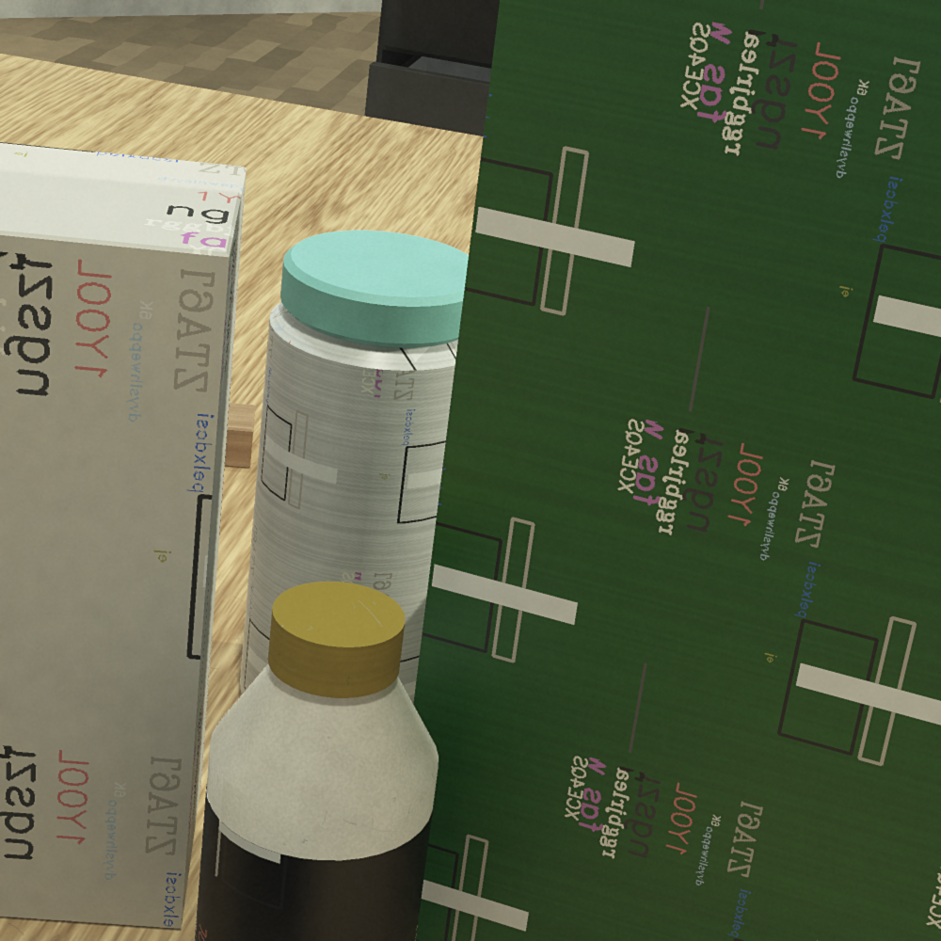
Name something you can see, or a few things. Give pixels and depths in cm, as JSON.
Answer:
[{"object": "bottle", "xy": [320, 782], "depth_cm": 45.6}]

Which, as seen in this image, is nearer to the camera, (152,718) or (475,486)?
(475,486)

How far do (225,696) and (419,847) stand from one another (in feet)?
0.612

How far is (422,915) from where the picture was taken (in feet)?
1.745

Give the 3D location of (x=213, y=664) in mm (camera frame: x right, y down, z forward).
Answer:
(-83, 63, 667)

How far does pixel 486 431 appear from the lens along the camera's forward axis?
0.475m

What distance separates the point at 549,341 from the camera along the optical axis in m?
0.461

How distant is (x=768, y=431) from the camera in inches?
17.77

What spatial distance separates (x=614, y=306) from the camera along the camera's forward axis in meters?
0.453

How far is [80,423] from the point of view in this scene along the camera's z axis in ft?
1.578

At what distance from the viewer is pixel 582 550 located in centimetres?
47.7

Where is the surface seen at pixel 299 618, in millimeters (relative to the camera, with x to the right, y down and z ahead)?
(-38, 33, 460)

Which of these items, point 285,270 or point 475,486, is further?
point 285,270

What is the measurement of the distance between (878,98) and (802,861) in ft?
0.598

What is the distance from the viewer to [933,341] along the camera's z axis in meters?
0.432

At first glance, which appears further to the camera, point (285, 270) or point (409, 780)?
point (285, 270)

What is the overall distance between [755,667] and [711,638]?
0.012m

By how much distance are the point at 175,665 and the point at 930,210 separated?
214mm
